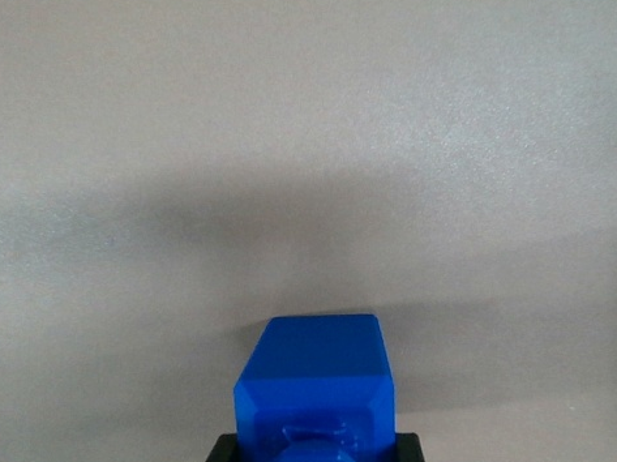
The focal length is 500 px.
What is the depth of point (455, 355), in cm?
21.3
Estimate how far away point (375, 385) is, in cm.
14.2
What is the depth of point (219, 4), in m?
0.188
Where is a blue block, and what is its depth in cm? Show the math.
Position in the image: (315, 389)
Opposite edges: (238, 424), (394, 418)
Size in the image = √((394 − 238)² + (424 − 418)²) = 156 px
True size ≈ 4.4 cm
Distance from the camera = focal length × true size ÷ size in the image = 500 × 4.4 ÷ 156 = 14.1 cm
